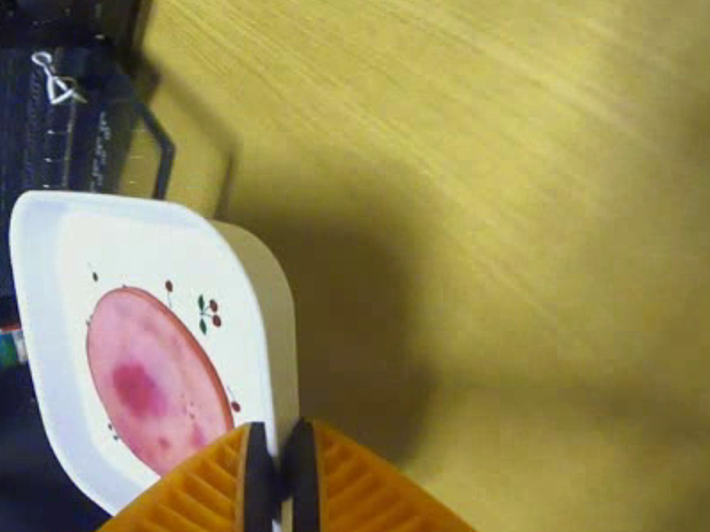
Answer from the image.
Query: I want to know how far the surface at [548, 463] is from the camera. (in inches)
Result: 8.0
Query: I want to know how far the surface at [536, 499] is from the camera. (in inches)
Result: 8.2
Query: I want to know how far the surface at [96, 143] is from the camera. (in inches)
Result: 13.8
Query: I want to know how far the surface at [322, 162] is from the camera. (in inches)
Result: 9.6
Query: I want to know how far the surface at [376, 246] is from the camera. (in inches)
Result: 9.2
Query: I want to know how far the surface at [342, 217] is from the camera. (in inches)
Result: 9.5
